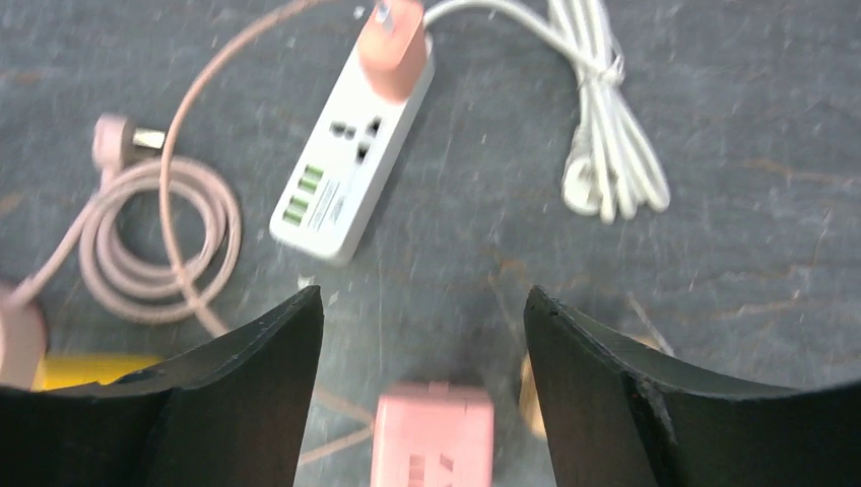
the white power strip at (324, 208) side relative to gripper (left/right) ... left
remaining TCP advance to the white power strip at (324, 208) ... 4 inches
